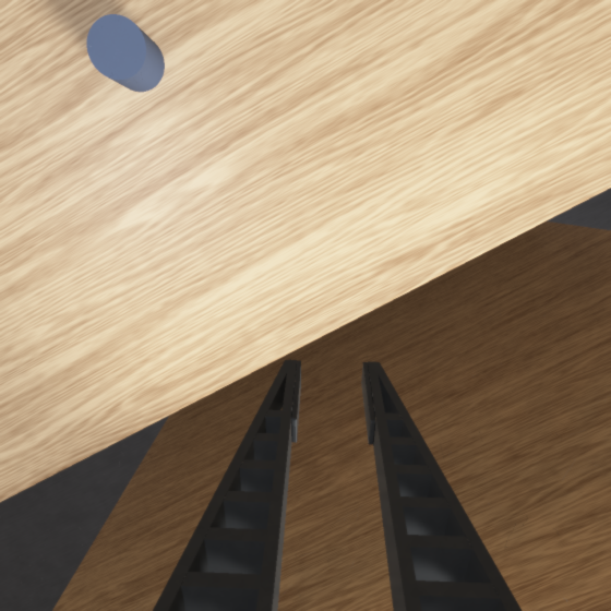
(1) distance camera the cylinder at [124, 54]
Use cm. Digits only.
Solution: 26.5
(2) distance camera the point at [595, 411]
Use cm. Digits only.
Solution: 42.9
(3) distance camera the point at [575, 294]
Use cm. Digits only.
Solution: 64.2
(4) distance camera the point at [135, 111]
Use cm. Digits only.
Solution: 30.6
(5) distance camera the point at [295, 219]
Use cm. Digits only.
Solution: 32.3
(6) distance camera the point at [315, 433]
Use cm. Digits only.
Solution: 65.9
